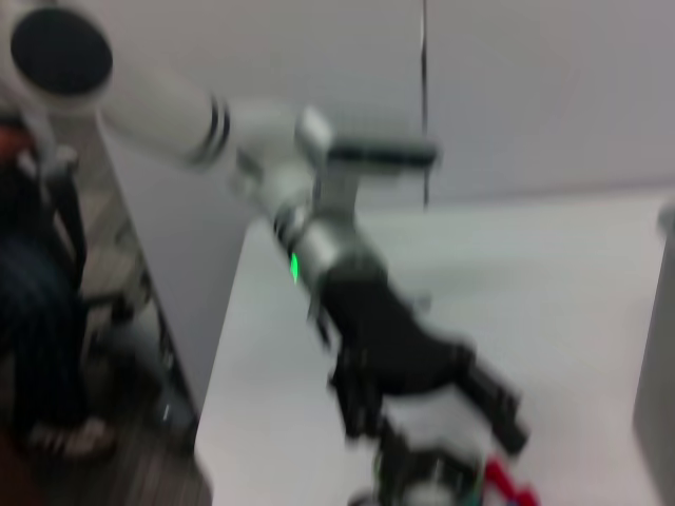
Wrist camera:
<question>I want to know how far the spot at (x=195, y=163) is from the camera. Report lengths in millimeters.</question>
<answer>483</answer>
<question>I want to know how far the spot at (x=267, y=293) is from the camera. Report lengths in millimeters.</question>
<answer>698</answer>
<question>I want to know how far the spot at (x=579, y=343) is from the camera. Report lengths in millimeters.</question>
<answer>588</answer>
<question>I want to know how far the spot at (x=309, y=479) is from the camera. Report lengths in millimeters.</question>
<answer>483</answer>
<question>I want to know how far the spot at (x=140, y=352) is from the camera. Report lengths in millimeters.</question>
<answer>1643</answer>
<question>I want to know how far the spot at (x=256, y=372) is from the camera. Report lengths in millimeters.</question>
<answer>590</answer>
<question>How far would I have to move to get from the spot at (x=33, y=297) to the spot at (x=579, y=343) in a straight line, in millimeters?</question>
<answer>1024</answer>
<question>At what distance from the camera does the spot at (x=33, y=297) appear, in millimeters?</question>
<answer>1222</answer>
